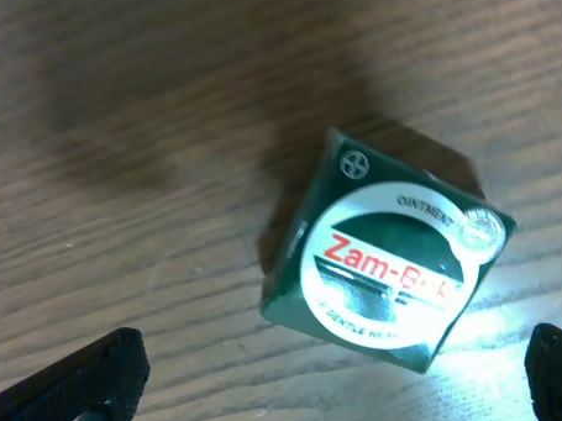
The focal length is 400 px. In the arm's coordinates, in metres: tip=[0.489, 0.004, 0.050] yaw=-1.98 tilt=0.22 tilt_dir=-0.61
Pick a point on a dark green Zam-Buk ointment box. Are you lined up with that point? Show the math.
Dark green Zam-Buk ointment box: at (395, 240)
Where the gripper would land: (319, 289)
Gap right in the image ~ 0.023 m
Gap up in the image ~ 0.017 m
Image right, in the arm's axes = (cos(yaw), sin(yaw)) = (cos(-1.98), sin(-1.98)) = (-0.398, -0.917)
Image up, in the arm's axes = (-sin(yaw), cos(yaw)) = (0.917, -0.398)
Move = gap right * image right + gap up * image up = 0.023 * (-0.398, -0.917) + 0.017 * (0.917, -0.398) = (0.006, -0.028) m
Goal = tip + move = (0.489, 0.004) + (0.006, -0.028) = (0.495, -0.024) m
Distance to move = sqrt(0.006**2 + (-0.028)**2) = 0.029 m
Lined up (within 0.02 m)? 0.029 >= 0.02, so no
